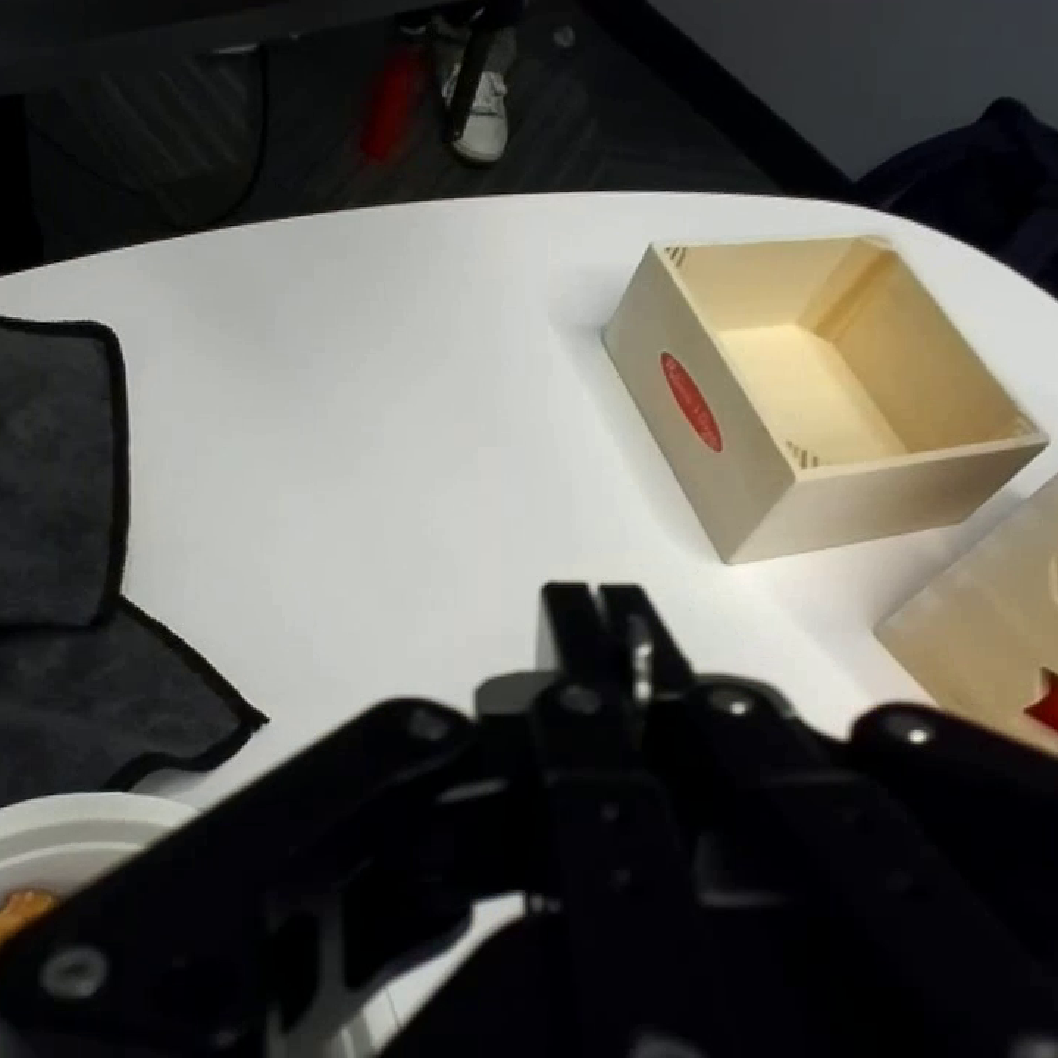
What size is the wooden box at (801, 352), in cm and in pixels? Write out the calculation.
True span: about 14.5 cm
Opposite edges: (741, 244), (902, 531)
Apparent span = sqrt((902 - 741)^2 + (531 - 244)^2) = 329 px
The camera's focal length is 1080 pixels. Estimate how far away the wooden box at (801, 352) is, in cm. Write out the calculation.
Distance = focal length * true span / apparent span = 1080 * 14.5 / 329 = 47.6 cm
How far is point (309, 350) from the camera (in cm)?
47.3
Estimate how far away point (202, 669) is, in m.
0.37
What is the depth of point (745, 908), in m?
0.10
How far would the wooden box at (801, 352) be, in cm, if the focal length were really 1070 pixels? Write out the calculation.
Distance = focal length * true span / apparent span = 1070 * 14.5 / 329 = 47.2 cm
